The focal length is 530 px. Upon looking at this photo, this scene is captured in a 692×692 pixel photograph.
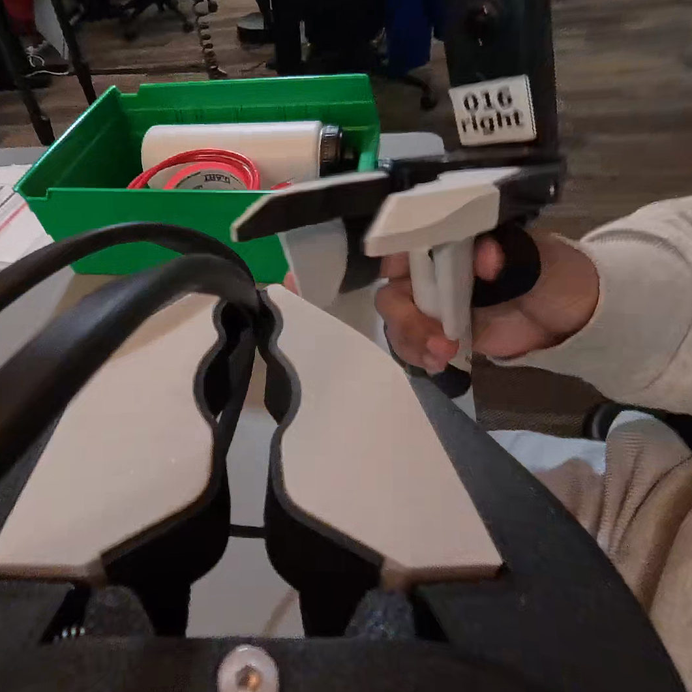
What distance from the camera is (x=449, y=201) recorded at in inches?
7.11

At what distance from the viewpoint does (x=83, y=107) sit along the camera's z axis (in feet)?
8.094

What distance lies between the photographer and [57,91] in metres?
2.636

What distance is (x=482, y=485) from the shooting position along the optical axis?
0.079 m

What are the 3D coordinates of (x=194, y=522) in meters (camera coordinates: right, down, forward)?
(-0.021, 0.023, 0.068)

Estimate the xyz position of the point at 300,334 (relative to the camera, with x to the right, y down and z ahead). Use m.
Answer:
(-0.010, -0.003, 0.105)

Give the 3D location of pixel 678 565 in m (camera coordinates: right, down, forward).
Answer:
(0.163, 0.110, 0.307)

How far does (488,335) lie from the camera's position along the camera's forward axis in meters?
0.280

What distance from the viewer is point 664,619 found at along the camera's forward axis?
0.961 ft

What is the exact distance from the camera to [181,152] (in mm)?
507

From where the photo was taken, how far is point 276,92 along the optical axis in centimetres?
52.5

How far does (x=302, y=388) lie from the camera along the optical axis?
3.61 inches

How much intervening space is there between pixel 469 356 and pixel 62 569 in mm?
245
